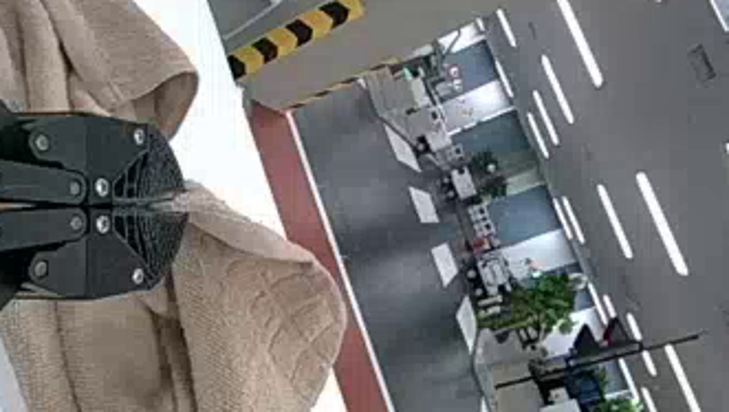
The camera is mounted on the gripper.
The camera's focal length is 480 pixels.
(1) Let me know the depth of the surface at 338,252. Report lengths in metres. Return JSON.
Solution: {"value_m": 3.17}
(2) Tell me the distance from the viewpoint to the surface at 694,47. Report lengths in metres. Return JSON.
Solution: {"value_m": 3.47}
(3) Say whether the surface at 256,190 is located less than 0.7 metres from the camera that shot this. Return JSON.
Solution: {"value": true}
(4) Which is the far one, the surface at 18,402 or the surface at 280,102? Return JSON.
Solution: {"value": "surface at 280,102"}
